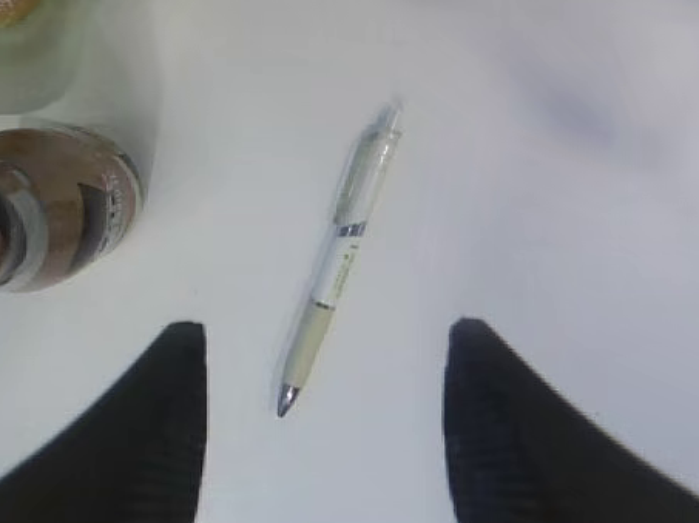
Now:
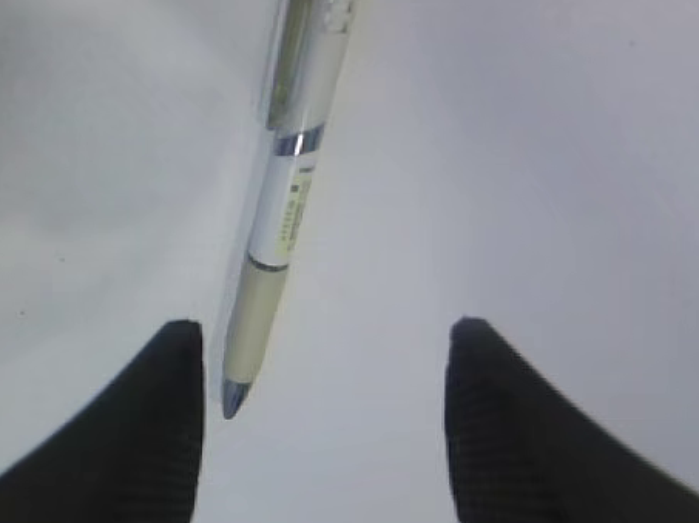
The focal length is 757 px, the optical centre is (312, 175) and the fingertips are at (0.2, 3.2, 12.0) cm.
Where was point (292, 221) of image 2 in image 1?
[341, 277]
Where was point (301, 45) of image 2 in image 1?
[358, 177]
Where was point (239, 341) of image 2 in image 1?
[297, 356]
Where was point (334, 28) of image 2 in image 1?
[378, 168]
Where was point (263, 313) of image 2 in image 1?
[314, 337]
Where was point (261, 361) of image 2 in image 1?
[310, 371]
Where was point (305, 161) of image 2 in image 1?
[354, 241]
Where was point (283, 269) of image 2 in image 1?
[332, 308]
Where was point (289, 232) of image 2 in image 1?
[339, 284]
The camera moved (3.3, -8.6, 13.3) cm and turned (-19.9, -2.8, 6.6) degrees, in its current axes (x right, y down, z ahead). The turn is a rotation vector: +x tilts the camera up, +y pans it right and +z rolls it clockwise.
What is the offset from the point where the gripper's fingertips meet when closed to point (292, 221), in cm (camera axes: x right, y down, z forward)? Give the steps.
In image 1: (341, 277)
Lens distortion: small
Corrected for the turn = (341, 277) rotated by (19.9, 2.8, -6.6) degrees = (375, 5)
Shift in y = 5 - 221 = -216 px
Pixels from centre = 5 - 175 = -170 px
Depth = (focal length * move down - pixels from centre * move ahead) / shift = (757 * (-8.6) - (-170) * 13.3) / (-216) = (-6510.2 - (-2261)) / (-216) = -4249.2 / (-216) = 19.7 cm
Right of the camera = (x - centre x) * depth / focal length = (292 - 312) * 19.7 / 757 = -0.5 cm
Down from the camera = (y - centre y) * depth / focal length = (221 - 175) * 19.7 / 757 = 1.2 cm
From the fingertips = (right, down, depth) - fingertips = (-0.5, 1.2, 19.7) - (0.2, 3.2, 12.0) = (-0.7, -2.0, 7.7) cm
Between the fingers? no
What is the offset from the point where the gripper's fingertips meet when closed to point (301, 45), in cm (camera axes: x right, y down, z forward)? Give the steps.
In image 1: (358, 177)
Lens distortion: small
Corrected for the turn = (358, 177) rotated by (19.9, 2.8, -6.6) degrees = (384, -105)
Shift in y = -105 - 45 = -150 px
Pixels from centre = -105 - 175 = -280 px
Depth = (focal length * move down - pixels from centre * move ahead) / shift = (757 * (-8.6) - (-280) * 13.3) / (-150) = (-6510.2 - (-3724)) / (-150) = -2786.2 / (-150) = 18.6 cm
Right of the camera = (x - centre x) * depth / focal length = (301 - 312) * 18.6 / 757 = -0.3 cm
Down from the camera = (y - centre y) * depth / focal length = (45 - 175) * 18.6 / 757 = -3.2 cm
From the fingertips = (right, down, depth) - fingertips = (-0.3, -3.2, 18.6) - (0.2, 3.2, 12.0) = (-0.5, -6.4, 6.6) cm
Between the fingers? no
